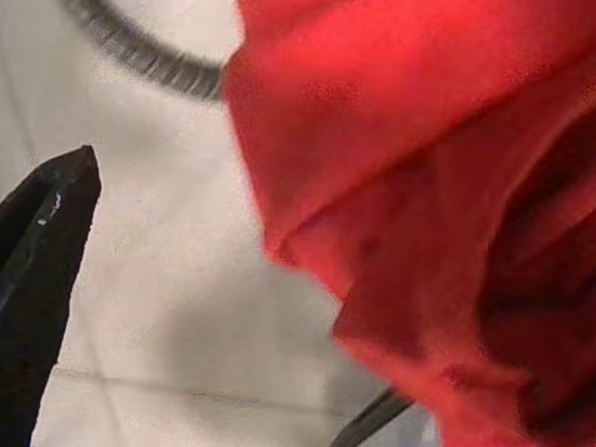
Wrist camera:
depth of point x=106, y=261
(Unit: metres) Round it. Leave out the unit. 0.88
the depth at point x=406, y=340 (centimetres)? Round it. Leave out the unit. 17
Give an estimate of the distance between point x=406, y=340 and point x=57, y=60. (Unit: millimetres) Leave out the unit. 732
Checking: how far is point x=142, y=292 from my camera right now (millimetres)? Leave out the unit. 864
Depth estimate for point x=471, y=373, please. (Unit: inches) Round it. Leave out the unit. 7
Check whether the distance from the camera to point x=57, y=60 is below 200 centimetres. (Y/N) Y
